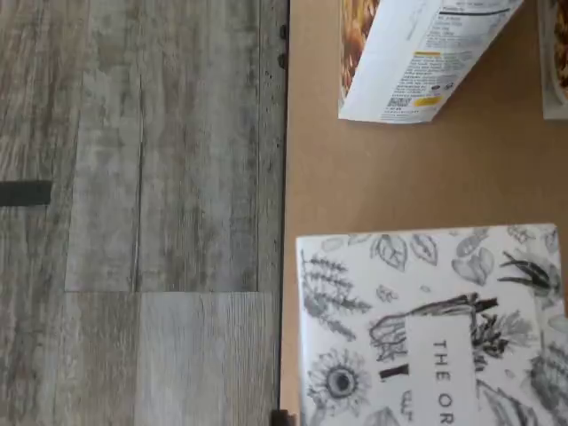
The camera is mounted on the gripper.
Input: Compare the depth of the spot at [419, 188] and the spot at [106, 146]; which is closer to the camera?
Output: the spot at [419, 188]
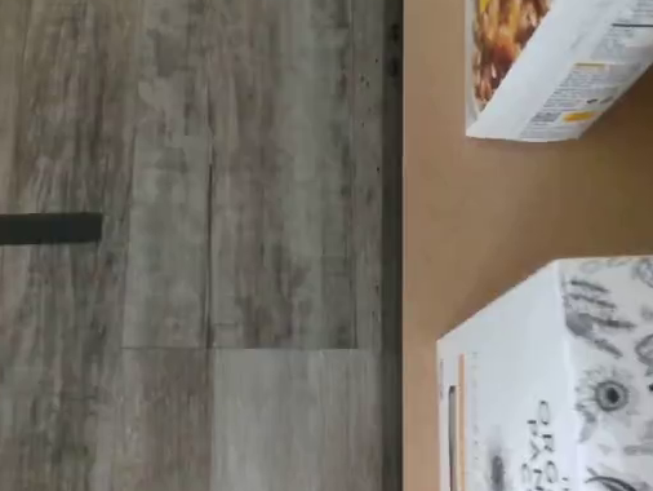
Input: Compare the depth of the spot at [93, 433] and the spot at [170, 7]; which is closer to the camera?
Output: the spot at [93, 433]
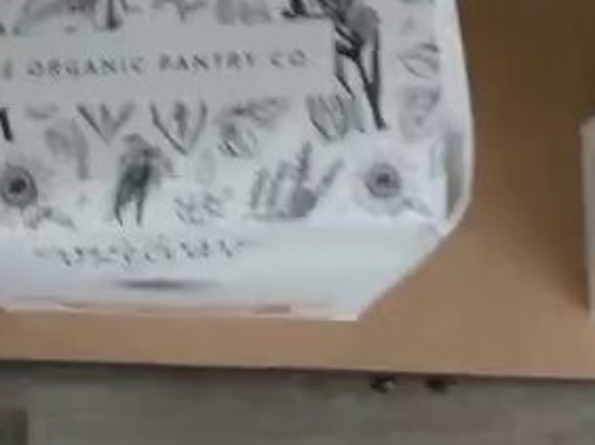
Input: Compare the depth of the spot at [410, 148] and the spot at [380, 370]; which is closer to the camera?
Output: the spot at [410, 148]
